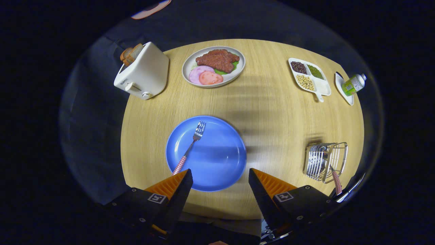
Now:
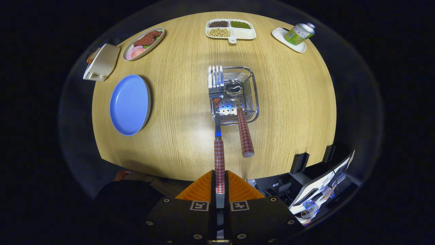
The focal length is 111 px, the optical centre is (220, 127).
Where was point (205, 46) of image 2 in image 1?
[296, 98]
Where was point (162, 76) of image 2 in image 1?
[256, 127]
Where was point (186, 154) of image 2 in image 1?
hidden
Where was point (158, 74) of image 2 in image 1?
[249, 123]
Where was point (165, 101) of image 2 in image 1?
[260, 158]
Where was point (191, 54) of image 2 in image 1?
[286, 106]
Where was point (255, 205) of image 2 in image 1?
on the gripper
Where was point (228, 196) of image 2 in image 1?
on the gripper
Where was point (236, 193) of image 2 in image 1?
on the gripper
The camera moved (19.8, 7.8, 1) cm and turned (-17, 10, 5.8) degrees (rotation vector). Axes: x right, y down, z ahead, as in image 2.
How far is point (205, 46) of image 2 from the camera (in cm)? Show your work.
Match in image 1: (296, 98)
Lens distortion: too large to triangulate
Estimated depth ≈ 23.0 cm
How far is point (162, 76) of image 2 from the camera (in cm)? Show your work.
Match in image 1: (256, 127)
Lens distortion: too large to triangulate
Estimated depth ≈ 25.0 cm
